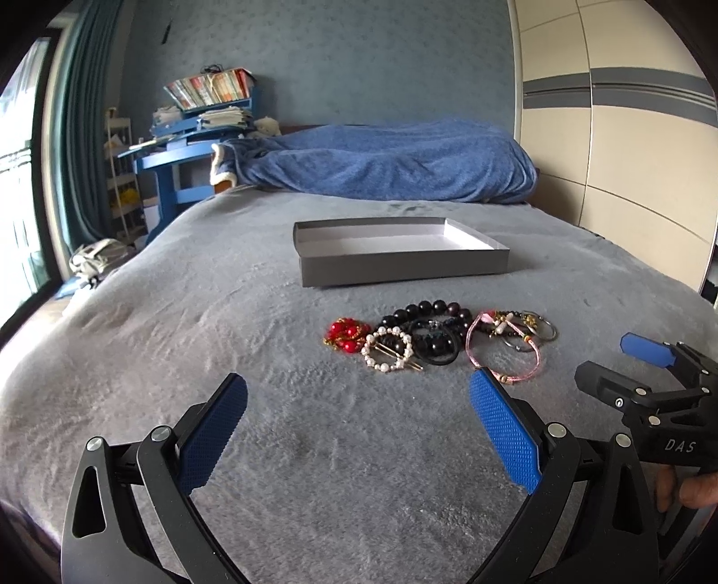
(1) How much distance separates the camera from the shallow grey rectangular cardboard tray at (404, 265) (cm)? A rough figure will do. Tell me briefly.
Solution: That's 32 centimeters.
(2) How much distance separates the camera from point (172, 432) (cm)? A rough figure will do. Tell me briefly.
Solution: That's 6 centimeters.
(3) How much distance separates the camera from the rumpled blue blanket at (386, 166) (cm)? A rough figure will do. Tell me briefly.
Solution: That's 101 centimeters.
